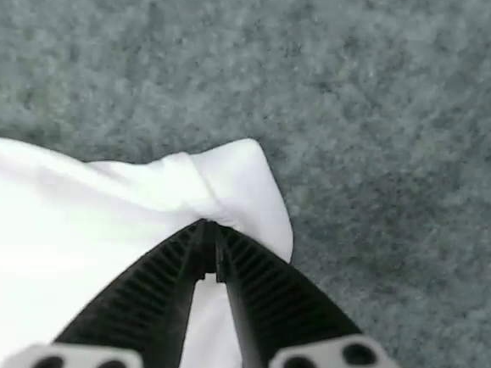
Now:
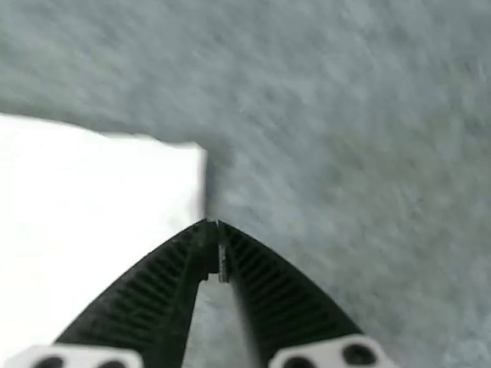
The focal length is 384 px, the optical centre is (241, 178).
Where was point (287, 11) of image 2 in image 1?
out of view
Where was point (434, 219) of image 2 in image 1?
out of view
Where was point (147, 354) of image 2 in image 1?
on the gripper
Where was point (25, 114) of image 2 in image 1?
out of view
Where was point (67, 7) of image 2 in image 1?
out of view
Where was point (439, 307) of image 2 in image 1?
out of view
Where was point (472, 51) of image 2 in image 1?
out of view
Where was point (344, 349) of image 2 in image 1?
on the gripper
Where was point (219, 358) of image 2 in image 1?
out of view
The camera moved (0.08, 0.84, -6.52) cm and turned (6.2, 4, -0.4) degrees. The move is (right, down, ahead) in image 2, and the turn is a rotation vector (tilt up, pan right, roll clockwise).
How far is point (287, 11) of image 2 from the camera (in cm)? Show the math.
In image 1: out of view, so can't triangulate
Depth ≈ 15.6 cm
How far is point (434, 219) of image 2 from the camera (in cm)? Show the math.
In image 1: out of view, so can't triangulate
Depth ≈ 18.7 cm
